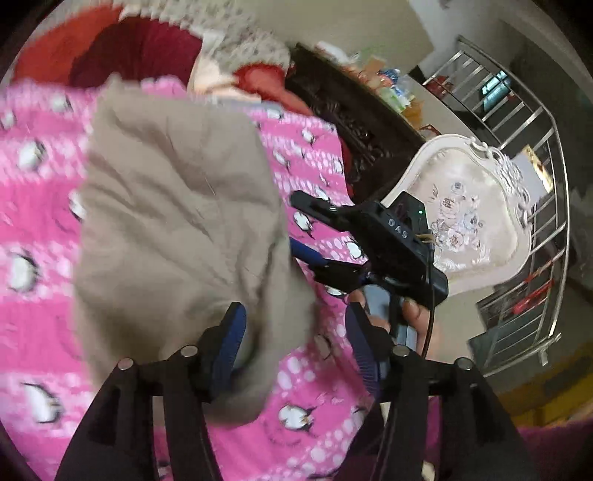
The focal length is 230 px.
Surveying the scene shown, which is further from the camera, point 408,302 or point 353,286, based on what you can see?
point 353,286

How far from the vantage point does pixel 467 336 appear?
1115 millimetres

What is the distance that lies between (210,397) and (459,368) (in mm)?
92

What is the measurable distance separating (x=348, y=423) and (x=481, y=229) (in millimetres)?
624

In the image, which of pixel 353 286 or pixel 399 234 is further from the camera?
pixel 353 286

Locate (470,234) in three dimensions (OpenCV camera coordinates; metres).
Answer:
(0.519, -0.042, 0.538)

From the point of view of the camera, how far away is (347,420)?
0.831ft

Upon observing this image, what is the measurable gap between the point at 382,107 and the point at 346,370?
0.86m

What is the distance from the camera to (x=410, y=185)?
0.64m

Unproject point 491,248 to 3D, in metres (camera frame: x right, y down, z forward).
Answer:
(0.570, 0.002, 0.489)

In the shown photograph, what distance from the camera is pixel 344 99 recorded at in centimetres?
81.5

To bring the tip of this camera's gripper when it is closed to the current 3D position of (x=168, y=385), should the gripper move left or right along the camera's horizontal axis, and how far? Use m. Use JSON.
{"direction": "left", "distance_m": 0.042}

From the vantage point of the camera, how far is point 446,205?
582 mm

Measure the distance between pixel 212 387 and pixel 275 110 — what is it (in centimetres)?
66.2

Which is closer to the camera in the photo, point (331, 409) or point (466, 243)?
point (331, 409)

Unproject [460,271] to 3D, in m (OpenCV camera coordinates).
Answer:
(0.490, 0.069, 0.554)

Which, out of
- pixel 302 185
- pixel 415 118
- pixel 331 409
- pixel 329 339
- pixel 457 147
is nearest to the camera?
pixel 331 409

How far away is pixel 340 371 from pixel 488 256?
0.56 m

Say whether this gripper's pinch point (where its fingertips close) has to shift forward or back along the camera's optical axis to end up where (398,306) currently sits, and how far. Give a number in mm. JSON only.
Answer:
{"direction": "forward", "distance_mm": 65}

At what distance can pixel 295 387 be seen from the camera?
24.7 centimetres

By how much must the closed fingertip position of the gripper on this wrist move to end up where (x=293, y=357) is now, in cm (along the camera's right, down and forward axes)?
(-0.4, 10.5, 13.9)

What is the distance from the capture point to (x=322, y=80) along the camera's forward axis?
0.86 metres

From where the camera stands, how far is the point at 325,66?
2.710ft

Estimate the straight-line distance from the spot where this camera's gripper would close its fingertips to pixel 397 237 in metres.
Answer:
0.10

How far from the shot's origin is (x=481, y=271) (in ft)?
1.65

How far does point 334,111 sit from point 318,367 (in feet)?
3.18

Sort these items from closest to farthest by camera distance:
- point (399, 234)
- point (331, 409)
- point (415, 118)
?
point (399, 234) → point (331, 409) → point (415, 118)
